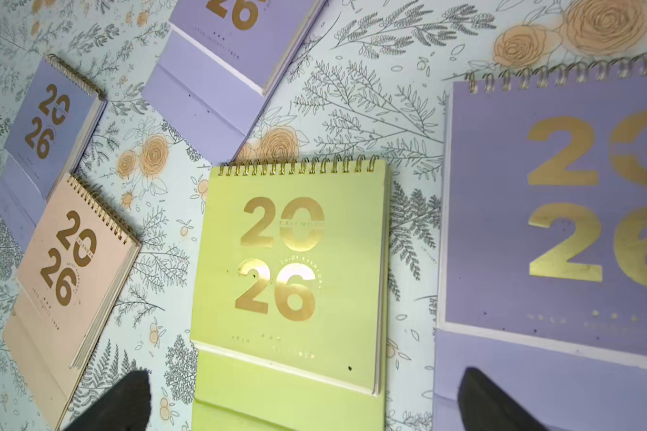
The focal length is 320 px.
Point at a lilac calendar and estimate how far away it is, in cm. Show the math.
Pixel: (597, 175)
Endpoints: (595, 67), (595, 345)
Size in pixels = 345 - 67 = 278 px
Real size ≈ 13.9 cm
Distance from the camera = focal length · real size / size in pixels = 320 · 13.9 / 278 = 16.0 cm
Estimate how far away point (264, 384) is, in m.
0.234
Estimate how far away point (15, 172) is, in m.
0.433
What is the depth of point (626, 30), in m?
0.175
